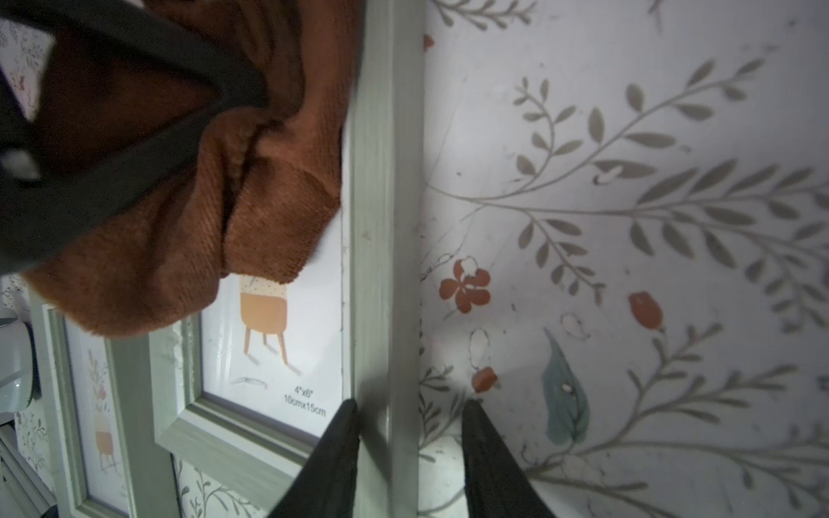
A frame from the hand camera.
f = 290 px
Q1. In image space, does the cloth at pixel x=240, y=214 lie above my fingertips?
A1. yes

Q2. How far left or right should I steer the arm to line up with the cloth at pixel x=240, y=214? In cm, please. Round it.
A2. left 6

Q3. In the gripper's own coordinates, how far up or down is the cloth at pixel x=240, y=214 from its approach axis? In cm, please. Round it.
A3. up 6

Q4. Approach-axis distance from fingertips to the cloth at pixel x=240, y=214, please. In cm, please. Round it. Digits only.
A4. 3

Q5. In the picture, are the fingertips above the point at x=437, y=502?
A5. yes

